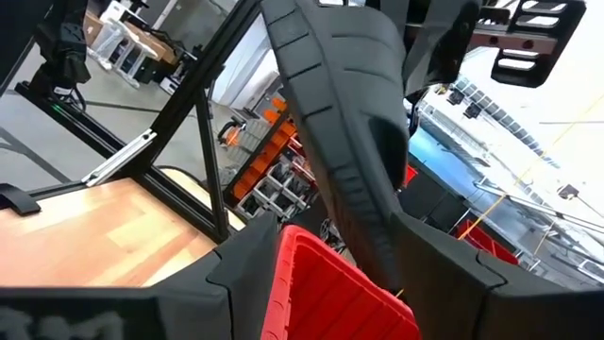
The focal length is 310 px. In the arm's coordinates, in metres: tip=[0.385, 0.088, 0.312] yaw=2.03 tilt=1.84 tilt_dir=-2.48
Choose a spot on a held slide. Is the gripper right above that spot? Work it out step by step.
Held slide: pixel (341, 123)
Spot straight below the gripper: (333, 222)
Offset right in the image: about -0.019 m (measured parallel to the ground, though from here the point appears right of the landing spot)
Offset up in the image: about 0.009 m
Image right, in the arm's axes = (cos(yaw), sin(yaw)) = (cos(2.03), sin(2.03)) = (-0.443, 0.896)
Image up, in the arm's axes = (-sin(yaw), cos(yaw)) = (-0.896, -0.443)
Move = offset right * image right + offset up * image up = -0.019 * (-0.443, 0.896) + 0.009 * (-0.896, -0.443) = (0.000, -0.021) m
Target = tip + move = (0.385, 0.088) + (0.000, -0.021) = (0.385, 0.067) m
Length of the move = sqrt(0.000^2 + (-0.021)^2) = 0.021 m
Lined up (within 0.02 m)? 0.021 >= 0.02, so no
